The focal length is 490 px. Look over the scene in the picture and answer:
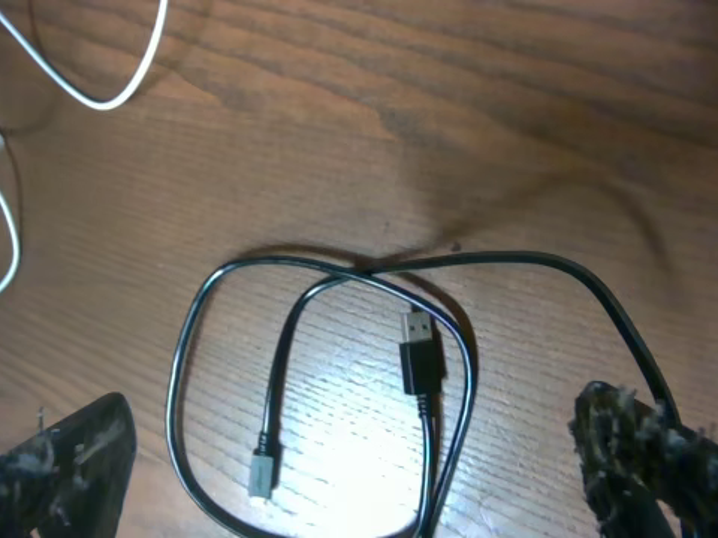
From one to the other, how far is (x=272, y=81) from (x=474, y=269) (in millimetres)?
125

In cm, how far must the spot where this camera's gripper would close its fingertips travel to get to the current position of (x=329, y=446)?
13.1

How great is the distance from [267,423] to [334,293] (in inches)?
2.69

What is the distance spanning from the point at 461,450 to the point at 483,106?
141mm

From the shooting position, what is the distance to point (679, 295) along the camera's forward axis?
18.1cm

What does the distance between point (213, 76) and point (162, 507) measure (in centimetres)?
21.6

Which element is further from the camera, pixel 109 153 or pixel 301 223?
pixel 109 153

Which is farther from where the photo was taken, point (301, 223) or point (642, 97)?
point (301, 223)

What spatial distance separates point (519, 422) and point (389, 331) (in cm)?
6.3

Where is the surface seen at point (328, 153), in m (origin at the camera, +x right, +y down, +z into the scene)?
(-0.014, -0.051, 0.215)

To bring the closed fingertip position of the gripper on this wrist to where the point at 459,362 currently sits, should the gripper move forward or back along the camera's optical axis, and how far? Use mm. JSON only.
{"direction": "forward", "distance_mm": 107}

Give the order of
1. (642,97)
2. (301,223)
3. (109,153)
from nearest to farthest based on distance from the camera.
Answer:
(642,97) → (301,223) → (109,153)

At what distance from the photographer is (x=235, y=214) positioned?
0.747 feet

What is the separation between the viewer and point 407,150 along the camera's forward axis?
0.206m

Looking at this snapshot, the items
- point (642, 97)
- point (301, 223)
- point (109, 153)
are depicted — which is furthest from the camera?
point (109, 153)

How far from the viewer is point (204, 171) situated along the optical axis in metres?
0.232

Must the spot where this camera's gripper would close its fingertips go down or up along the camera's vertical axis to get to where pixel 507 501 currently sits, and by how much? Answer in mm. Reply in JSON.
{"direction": "down", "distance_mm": 60}

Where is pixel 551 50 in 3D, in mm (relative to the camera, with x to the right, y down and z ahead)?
(75, -86, 191)

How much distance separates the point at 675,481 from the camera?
0.074 metres

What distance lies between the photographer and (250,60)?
224mm

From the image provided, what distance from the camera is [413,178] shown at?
20.6cm

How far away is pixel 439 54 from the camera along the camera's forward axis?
0.202 meters

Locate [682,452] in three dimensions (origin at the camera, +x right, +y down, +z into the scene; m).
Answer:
(0.047, 0.027, 0.072)

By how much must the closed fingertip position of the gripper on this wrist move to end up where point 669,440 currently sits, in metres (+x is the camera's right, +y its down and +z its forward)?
(0.051, -0.008, -0.020)

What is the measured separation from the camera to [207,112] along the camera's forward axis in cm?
23.1

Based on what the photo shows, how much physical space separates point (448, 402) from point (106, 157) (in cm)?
20.7
